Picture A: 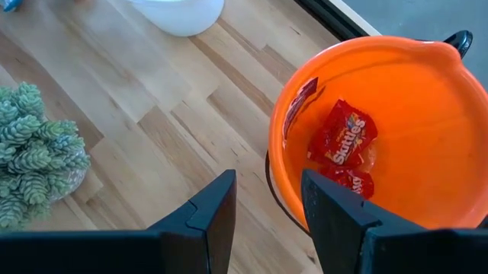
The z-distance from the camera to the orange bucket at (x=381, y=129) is 28.8 centimetres.
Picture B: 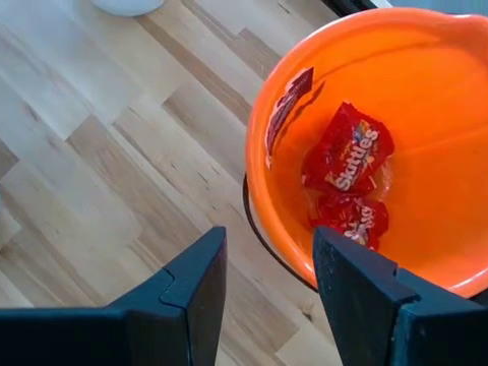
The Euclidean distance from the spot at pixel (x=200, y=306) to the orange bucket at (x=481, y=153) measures 22.4 centimetres.
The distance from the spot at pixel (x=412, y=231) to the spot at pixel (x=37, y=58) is 38.0 centimetres.
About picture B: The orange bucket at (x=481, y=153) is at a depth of 21.3 centimetres.
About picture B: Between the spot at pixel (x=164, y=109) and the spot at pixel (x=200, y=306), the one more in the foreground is the spot at pixel (x=200, y=306).
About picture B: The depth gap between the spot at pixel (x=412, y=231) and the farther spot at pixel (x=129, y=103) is 7.1 centimetres.
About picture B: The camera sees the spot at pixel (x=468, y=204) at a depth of 21.6 centimetres.
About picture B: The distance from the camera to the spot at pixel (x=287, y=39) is 32.1 centimetres.
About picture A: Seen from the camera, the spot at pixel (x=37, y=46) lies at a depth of 36.0 centimetres.
